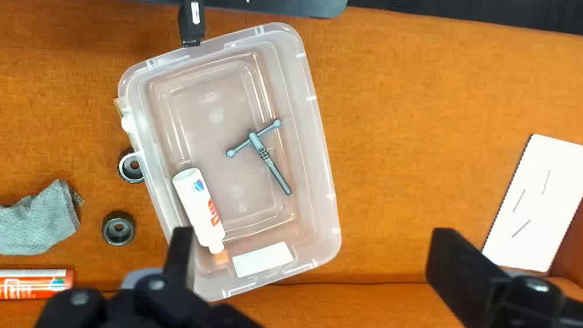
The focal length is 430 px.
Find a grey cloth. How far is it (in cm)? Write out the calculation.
Location: (18, 229)
Endpoints: (15, 204), (34, 254)
Size in the image = √((34 - 15)² + (254 - 204)²) = 53 px
Real size ≈ 10.0 cm
Depth = focal length × real size / size in the image = 430 × 10.0 / 53 = 81.1 cm
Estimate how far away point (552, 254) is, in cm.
91.2
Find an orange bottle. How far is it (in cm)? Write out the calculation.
Location: (10, 284)
Endpoints: (21, 269), (22, 298)
Size in the image = √((22 - 21)² + (298 - 269)²) = 29 px
Real size ≈ 5.4 cm
Depth = focal length × real size / size in the image = 430 × 5.4 / 29 = 80.1 cm
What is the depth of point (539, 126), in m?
0.82
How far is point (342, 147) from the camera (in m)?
0.76
